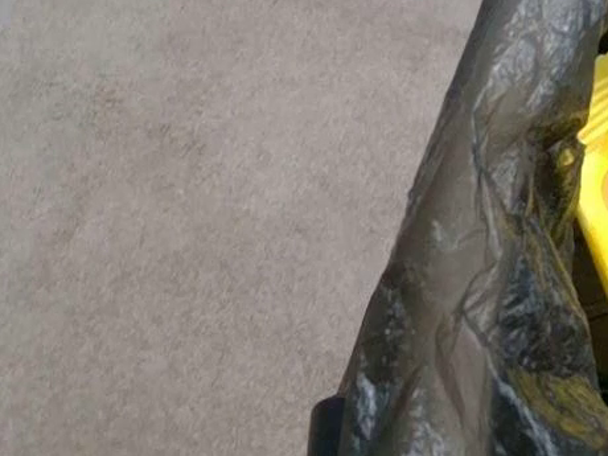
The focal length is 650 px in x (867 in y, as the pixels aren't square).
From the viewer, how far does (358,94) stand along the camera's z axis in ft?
2.762

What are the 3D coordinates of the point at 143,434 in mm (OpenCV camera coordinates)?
(-134, 130, 541)

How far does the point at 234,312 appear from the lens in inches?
24.57

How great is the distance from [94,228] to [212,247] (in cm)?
11.6

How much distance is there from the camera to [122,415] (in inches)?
21.61

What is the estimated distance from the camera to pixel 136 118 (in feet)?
2.505

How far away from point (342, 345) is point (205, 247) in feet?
0.529

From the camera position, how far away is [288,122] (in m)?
0.794

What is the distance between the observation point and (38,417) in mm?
541

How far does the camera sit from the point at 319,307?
0.641 metres

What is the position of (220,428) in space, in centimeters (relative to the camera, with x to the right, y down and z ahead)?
(-7.2, 13.0, 55.2)

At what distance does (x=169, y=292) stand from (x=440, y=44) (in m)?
0.507

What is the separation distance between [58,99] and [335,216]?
0.328 m

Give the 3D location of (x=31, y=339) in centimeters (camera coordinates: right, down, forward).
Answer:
(-23.9, 7.5, 58.3)

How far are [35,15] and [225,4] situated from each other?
0.237m

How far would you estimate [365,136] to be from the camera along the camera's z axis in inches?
31.37

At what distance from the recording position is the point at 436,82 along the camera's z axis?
34.65 inches

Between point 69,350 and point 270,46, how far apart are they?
1.389 feet
